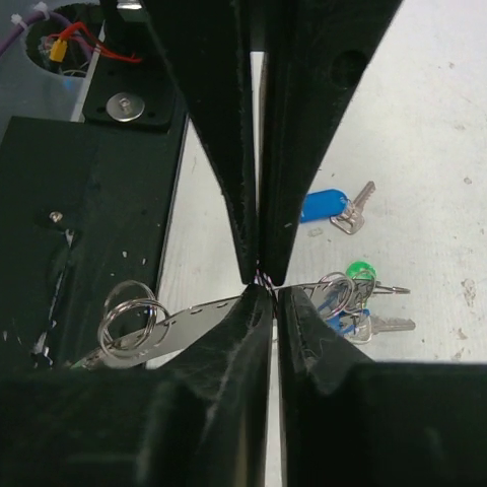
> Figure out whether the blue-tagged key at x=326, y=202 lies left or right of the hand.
Right.
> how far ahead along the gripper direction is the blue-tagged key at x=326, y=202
Around 0.163 m.
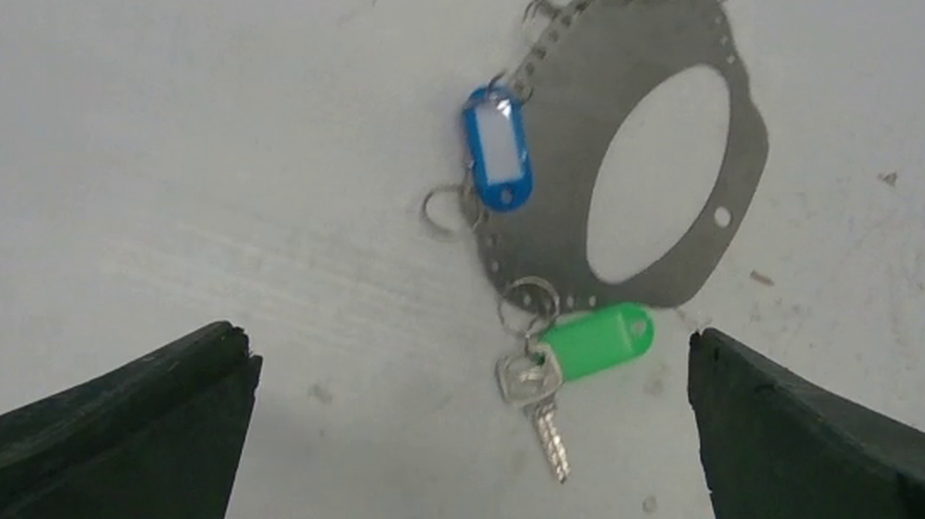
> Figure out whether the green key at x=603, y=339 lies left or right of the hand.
Right.
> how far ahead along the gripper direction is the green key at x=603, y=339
Around 0.077 m.
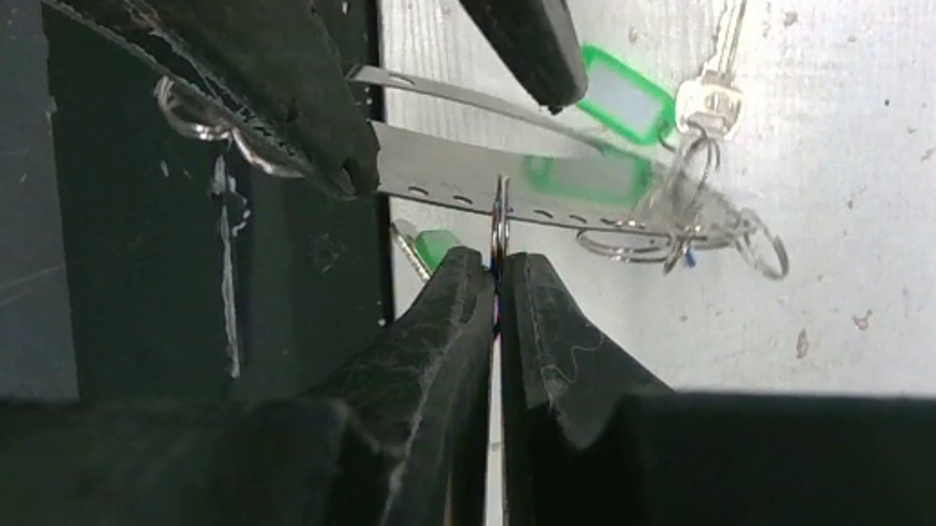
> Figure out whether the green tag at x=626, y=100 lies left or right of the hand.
Right.
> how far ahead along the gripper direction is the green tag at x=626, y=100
Around 0.125 m.
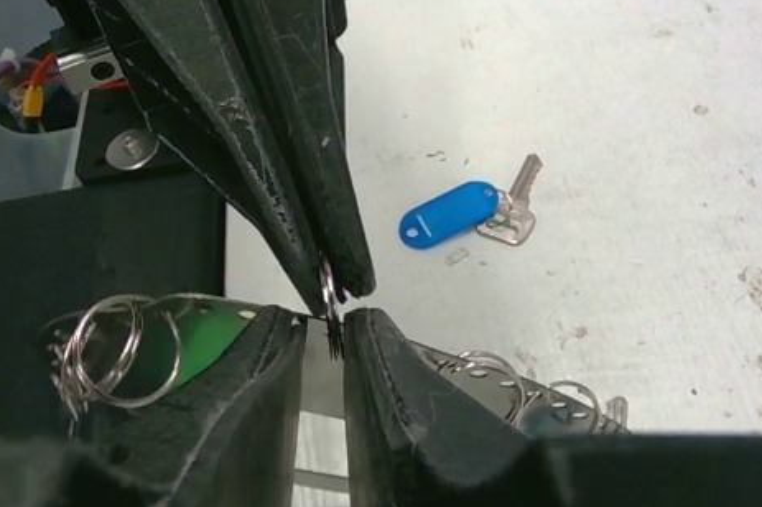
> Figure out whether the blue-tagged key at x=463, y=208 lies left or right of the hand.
Right.
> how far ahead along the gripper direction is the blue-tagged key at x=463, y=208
Around 0.142 m.
